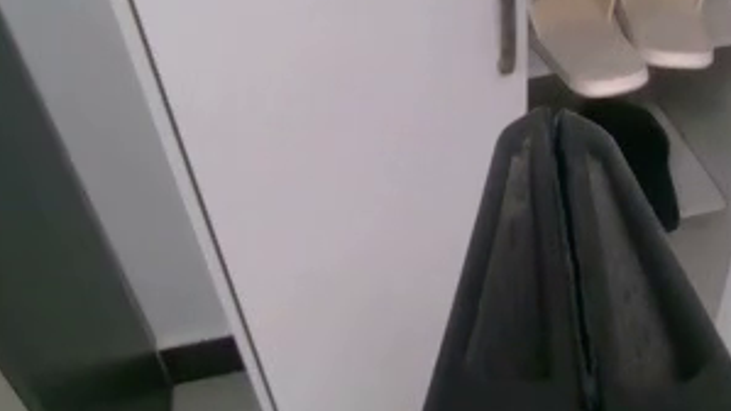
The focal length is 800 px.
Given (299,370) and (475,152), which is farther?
(299,370)

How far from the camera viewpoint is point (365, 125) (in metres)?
0.57

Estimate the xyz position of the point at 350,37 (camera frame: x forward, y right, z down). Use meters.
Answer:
(0.526, -0.008, -0.110)

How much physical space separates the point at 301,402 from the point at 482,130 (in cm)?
33.6

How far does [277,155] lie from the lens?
583 millimetres

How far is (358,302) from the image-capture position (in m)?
0.69

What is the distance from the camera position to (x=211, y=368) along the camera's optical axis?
1127 millimetres

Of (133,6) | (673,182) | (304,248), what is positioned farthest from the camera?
(673,182)

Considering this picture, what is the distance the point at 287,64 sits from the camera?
53.6 cm

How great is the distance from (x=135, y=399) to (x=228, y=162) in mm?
503

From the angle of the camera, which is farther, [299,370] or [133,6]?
[299,370]

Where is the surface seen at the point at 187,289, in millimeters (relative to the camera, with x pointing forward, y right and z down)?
(1038, -215, 103)

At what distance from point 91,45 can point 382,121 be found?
375 millimetres

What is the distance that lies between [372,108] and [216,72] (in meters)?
0.11

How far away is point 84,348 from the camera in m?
0.85

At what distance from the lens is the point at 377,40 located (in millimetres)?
529

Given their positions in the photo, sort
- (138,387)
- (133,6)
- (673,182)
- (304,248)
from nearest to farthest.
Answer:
1. (133,6)
2. (304,248)
3. (673,182)
4. (138,387)

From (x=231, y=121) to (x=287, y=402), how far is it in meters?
0.32

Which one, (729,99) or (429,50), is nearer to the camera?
(429,50)

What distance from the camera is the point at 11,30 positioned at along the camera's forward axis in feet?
2.61

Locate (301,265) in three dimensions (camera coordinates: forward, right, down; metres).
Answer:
(0.657, -0.048, 0.047)

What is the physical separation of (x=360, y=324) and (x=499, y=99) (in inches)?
9.88

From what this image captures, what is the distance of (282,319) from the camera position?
69.4cm
